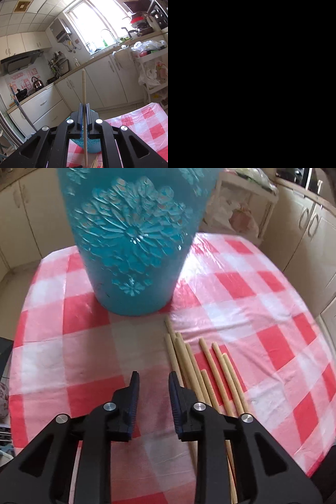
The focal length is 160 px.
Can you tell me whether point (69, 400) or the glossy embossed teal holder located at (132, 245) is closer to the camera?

glossy embossed teal holder located at (132, 245)

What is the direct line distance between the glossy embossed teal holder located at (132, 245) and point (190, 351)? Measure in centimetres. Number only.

10.9

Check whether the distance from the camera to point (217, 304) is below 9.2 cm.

Nope

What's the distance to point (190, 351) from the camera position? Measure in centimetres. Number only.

15.6

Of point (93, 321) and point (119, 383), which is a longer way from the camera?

point (93, 321)

